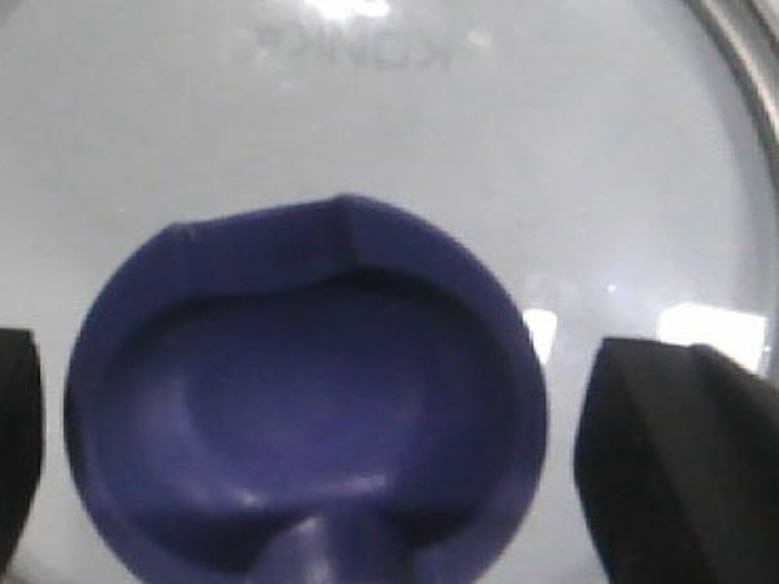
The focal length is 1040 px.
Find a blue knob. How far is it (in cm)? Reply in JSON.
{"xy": [308, 413], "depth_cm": 14.0}
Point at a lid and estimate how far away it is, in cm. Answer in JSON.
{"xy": [333, 254], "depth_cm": 13.4}
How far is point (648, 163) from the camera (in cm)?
18.3
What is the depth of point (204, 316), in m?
0.138
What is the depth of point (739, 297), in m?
0.187
